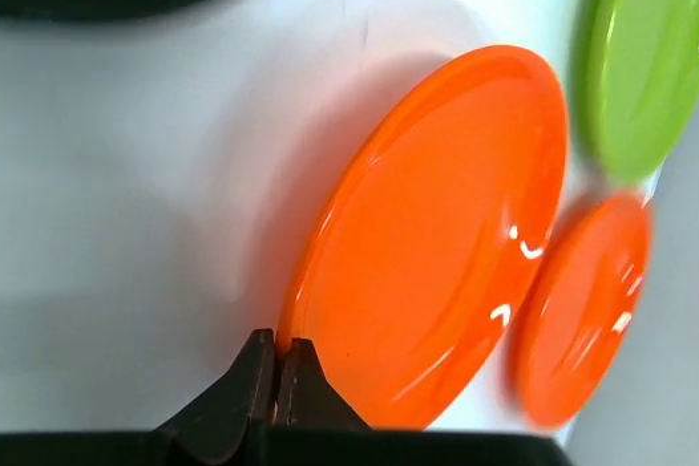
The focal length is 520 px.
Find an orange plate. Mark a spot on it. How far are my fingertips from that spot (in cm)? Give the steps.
Where the fingertips would meet: at (283, 346), depth ≈ 14.9 cm
Orange plate: at (577, 315), depth ≈ 31.2 cm
Forward = object depth − fingertip depth = 31.2 − 14.9 = 16.3 cm
Right of the fingertips ≈ 17.0 cm
Down from the fingertips ≈ 0.0 cm
Straight-line distance = √(forward² + right² + down²) = √(16.3² + 17.0² + 0.0²) = 23.6 cm
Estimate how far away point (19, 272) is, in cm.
11.5
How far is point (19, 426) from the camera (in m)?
0.125
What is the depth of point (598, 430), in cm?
47.7
